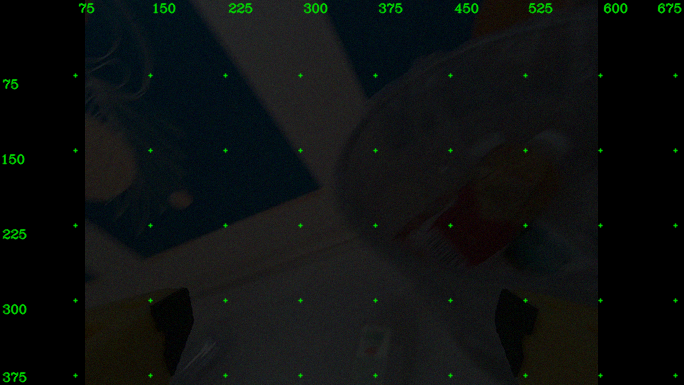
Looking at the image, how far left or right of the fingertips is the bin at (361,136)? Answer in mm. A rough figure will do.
17 right
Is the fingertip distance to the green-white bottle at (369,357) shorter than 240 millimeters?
no
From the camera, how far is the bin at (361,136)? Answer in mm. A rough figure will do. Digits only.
290
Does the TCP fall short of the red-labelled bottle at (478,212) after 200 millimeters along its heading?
no
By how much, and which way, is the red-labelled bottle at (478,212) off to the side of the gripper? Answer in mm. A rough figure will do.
101 right
